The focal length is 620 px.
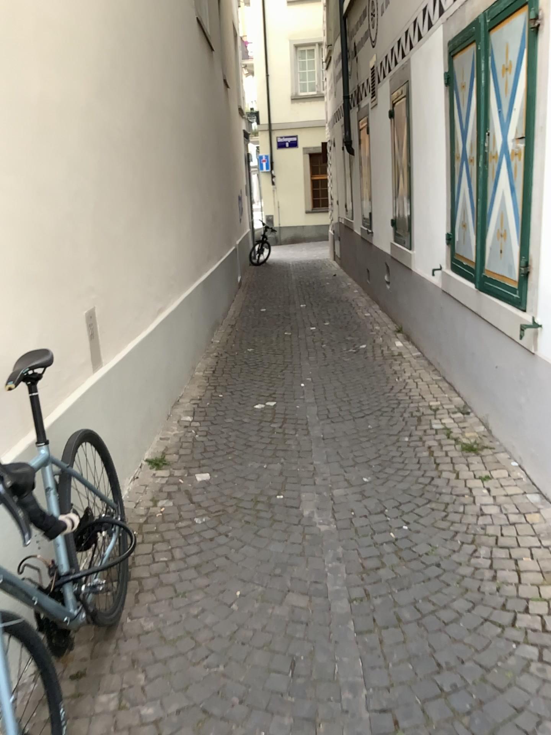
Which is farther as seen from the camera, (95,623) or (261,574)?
(261,574)

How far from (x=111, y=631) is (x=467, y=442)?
2.28 meters

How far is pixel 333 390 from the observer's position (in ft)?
15.9

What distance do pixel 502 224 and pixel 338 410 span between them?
1.74 m

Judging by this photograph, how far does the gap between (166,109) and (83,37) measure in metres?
1.99

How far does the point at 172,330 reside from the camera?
4527mm

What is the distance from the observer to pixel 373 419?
4191 millimetres

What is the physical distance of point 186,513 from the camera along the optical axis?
3.01 meters

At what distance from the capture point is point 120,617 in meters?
2.24

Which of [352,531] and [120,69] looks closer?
[352,531]

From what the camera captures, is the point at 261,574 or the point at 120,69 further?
the point at 120,69

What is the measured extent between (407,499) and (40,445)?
5.92 ft

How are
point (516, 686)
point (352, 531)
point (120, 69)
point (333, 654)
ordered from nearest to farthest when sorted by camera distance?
point (516, 686) → point (333, 654) → point (352, 531) → point (120, 69)

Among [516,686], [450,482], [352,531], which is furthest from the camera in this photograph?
[450,482]

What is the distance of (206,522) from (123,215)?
1.80 meters

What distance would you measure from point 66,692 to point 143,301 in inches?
96.4

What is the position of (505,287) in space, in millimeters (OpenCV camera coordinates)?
(1244, -426, 3363)

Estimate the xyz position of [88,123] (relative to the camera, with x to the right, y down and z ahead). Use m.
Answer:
(-0.91, -1.17, 2.99)

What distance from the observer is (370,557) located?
2.62 meters

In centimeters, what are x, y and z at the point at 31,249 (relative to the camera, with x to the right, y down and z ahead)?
(-92, -43, 232)

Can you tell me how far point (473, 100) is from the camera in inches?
142

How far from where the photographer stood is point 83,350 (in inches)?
111

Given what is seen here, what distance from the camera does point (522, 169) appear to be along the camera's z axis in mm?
2998
